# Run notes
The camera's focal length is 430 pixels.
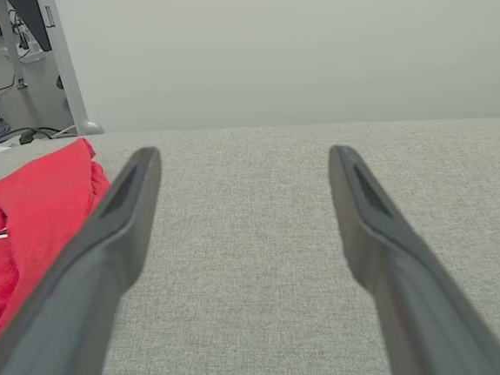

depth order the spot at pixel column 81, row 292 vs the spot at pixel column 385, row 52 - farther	The spot at pixel column 385, row 52
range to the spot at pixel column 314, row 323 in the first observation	27.3 centimetres
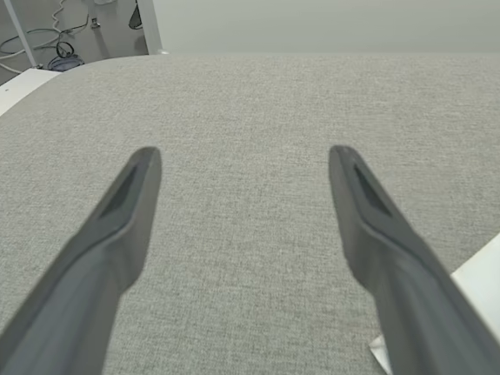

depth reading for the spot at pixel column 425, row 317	6.8 centimetres
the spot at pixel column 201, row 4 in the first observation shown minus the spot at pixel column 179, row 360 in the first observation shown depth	35.6 centimetres
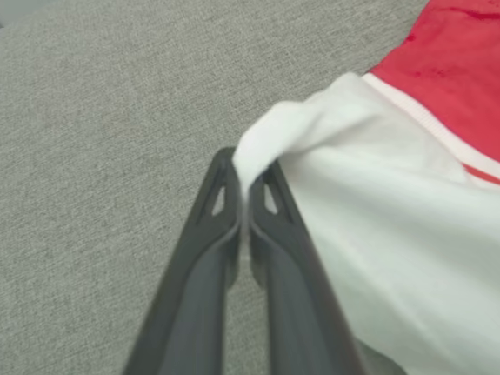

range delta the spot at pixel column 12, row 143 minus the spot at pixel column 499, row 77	6.0 centimetres
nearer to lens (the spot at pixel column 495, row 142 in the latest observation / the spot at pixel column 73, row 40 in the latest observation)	The spot at pixel column 495, row 142 in the latest observation
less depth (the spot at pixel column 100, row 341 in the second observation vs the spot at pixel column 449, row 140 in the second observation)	The spot at pixel column 100, row 341 in the second observation
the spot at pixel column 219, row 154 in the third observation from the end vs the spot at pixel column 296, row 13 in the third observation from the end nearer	The spot at pixel column 219, row 154 in the third observation from the end
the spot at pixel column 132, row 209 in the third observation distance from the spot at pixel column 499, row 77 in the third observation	15.6 centimetres
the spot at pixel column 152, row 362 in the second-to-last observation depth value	20.4 centimetres
